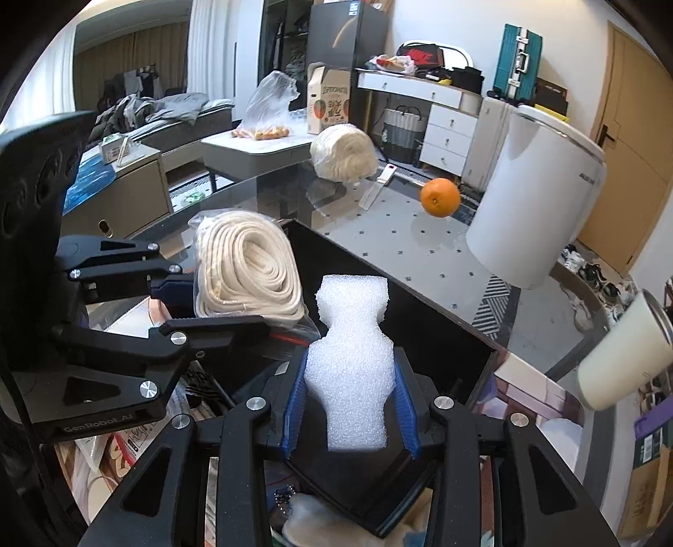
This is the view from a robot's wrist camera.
depth to the spot at <319, 221>:
0.336 m
distance camera to the spot at <529, 379>:
0.198 m
farther one between the spot at <286, 295> and the spot at <533, 412>:
The spot at <533, 412>
